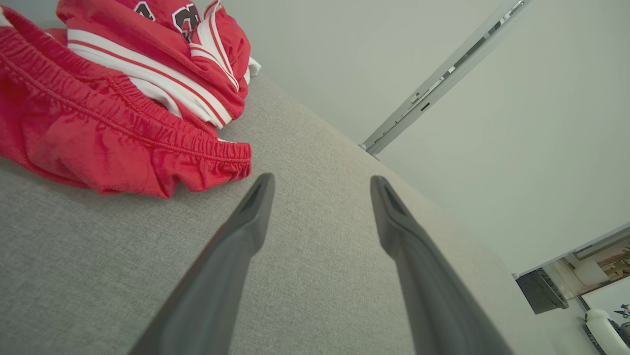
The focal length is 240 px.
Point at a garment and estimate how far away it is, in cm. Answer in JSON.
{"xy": [90, 134], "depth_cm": 14.2}
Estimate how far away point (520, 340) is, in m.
0.41
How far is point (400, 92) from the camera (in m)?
0.80
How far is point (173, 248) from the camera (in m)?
0.18
